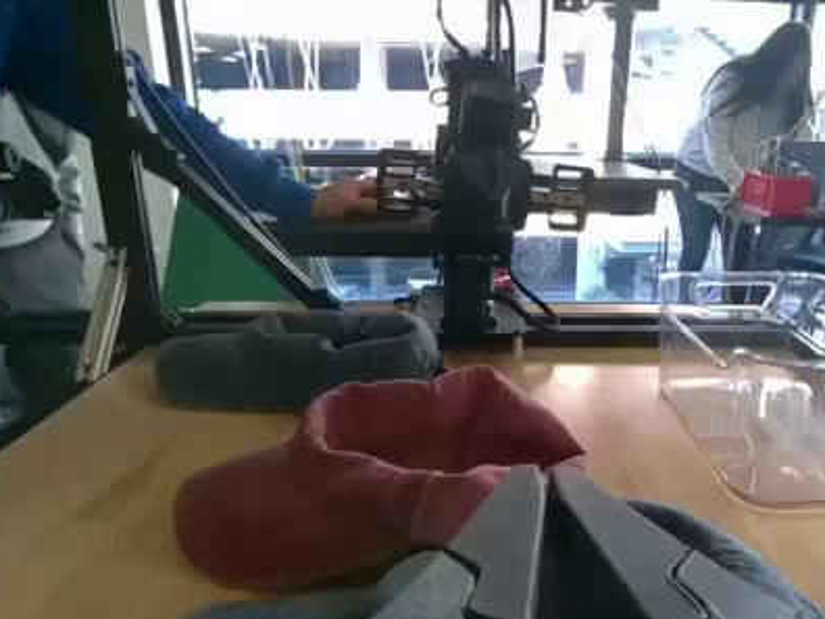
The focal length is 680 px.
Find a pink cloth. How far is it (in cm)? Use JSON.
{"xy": [321, 507], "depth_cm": 36.8}
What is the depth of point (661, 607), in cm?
6.2
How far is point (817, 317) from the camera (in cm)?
80.2
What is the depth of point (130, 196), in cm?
67.0
